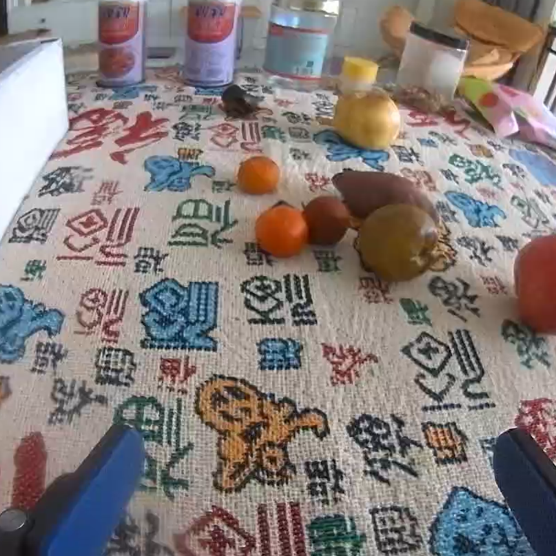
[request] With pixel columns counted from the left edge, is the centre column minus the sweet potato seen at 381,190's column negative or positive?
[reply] negative
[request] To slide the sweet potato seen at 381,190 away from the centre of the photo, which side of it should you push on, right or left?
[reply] left
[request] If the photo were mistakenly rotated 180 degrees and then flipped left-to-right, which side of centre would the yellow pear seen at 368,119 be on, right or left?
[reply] right
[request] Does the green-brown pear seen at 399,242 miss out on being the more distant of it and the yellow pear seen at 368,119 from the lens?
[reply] yes
